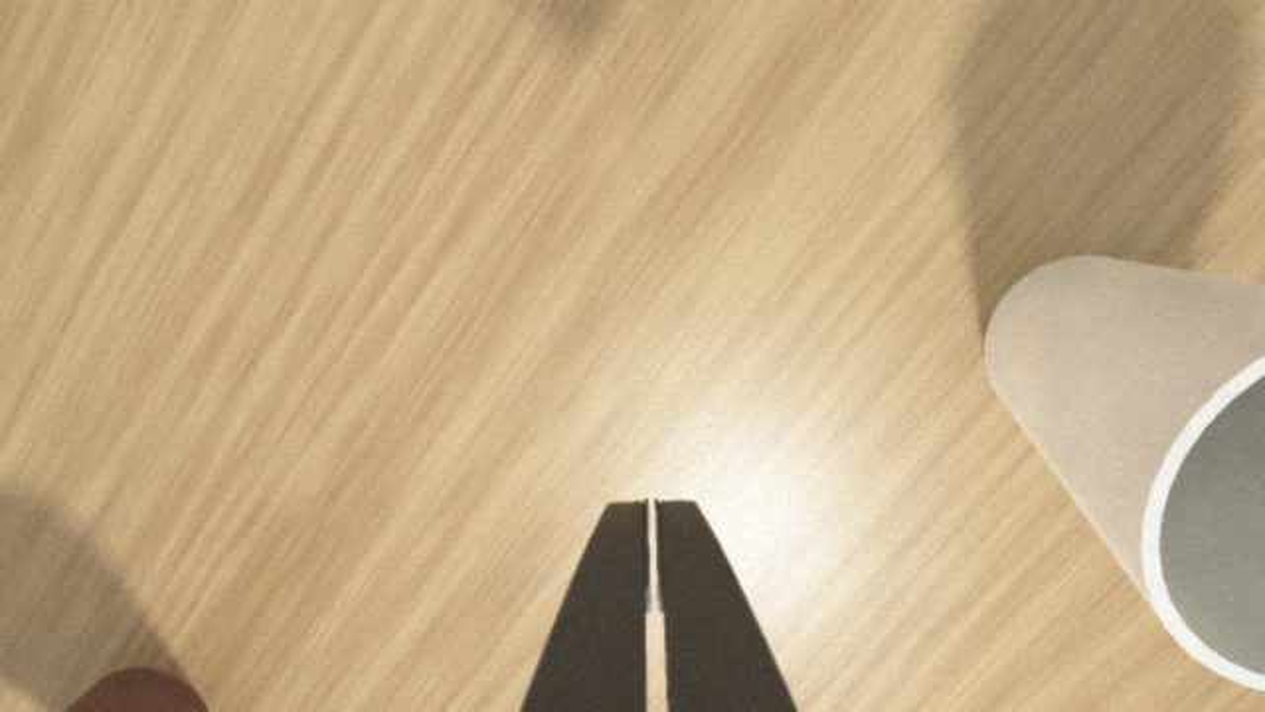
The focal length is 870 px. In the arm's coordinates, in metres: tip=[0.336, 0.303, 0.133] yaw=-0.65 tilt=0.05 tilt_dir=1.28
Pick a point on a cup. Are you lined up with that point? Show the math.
Cup: at (1131, 420)
Going straight down, the gripper lands at: (654, 322)
Gap right in the image ≈ 0.091 m
Gap up in the image ≈ 0.004 m
Image right, in the arm's axes = (cos(yaw), sin(yaw)) = (cos(-0.65), sin(-0.65)) = (0.796, -0.605)
Image up, in the arm's axes = (-sin(yaw), cos(yaw)) = (0.605, 0.796)
Move = gap right × image right + gap up × image up = 0.091 × (0.796, -0.605) + 0.004 × (0.605, 0.796) = (0.075, -0.052) m
Goal = tip + move = (0.336, 0.303) + (0.075, -0.052) = (0.411, 0.251) m
Length of the move = √(0.075² + (-0.052)²) = 0.091 m
Lined up (within 0.02 m)? 0.091 ≥ 0.02, so no
